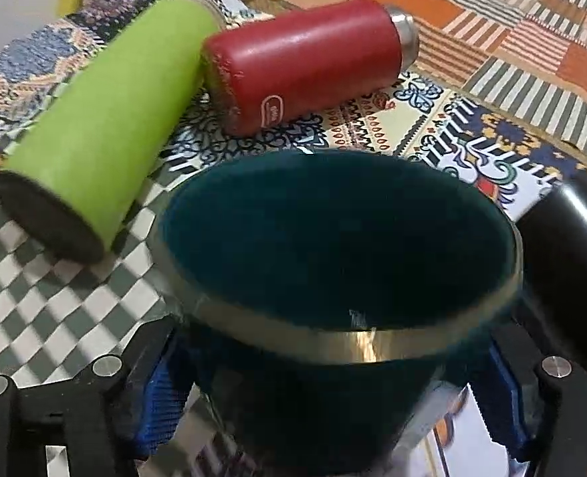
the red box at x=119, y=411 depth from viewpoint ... Can't see any red box
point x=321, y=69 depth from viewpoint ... 20.5 cm
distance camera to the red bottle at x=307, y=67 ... 20.2 cm
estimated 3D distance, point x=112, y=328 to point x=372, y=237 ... 12.8 cm
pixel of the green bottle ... x=113, y=114
